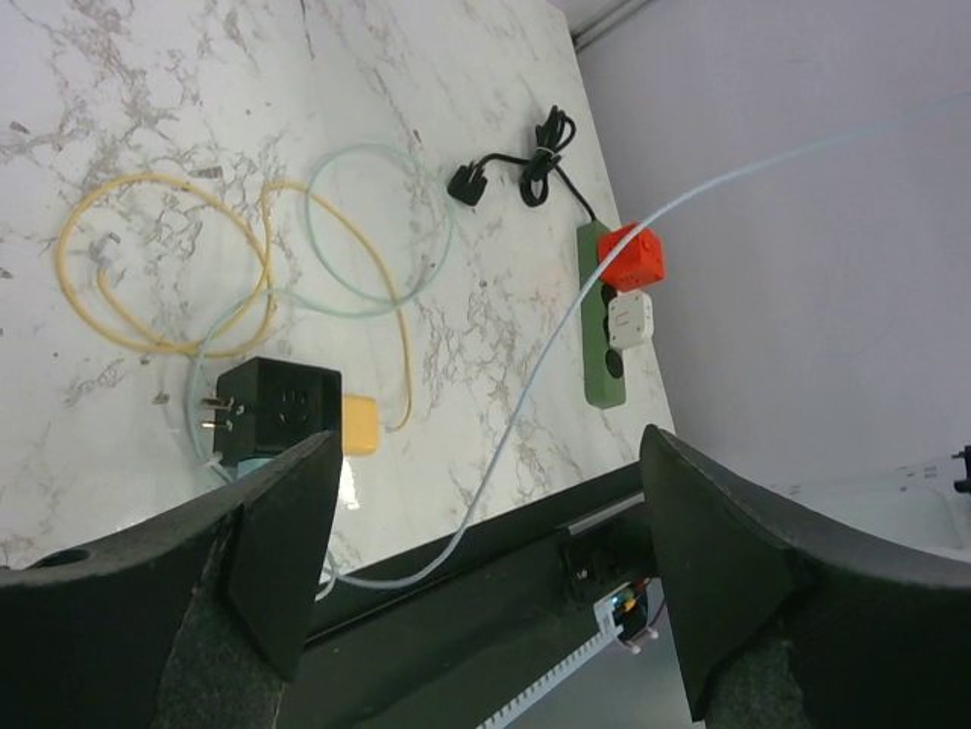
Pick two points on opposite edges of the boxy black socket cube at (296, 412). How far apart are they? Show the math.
Physical span ≈ 7.7 cm
Edges: (216, 412), (340, 412)
Span in the image = 340 - 216 = 124 px
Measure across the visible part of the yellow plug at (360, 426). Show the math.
Physical span ≈ 4.1 cm
Edges: (360, 397), (360, 454)
Span in the image = 454 - 397 = 57 px
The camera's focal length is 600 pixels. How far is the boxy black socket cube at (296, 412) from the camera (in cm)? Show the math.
Distance from the camera = focal length × physical span / span in the image = 600 × 7.7 / 124 = 37.3 cm
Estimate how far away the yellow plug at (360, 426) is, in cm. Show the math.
Distance from the camera = focal length × physical span / span in the image = 600 × 4.1 / 57 = 43.2 cm
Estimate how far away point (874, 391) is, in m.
0.765
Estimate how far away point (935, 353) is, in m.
0.721
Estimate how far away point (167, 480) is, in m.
0.352
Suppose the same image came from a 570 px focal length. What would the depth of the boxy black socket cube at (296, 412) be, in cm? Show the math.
Distance from the camera = focal length × physical span / span in the image = 570 × 7.7 / 124 = 35.4 cm
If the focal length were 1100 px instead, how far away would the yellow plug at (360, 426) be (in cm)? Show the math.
Distance from the camera = focal length × physical span / span in the image = 1100 × 4.1 / 57 = 79.1 cm
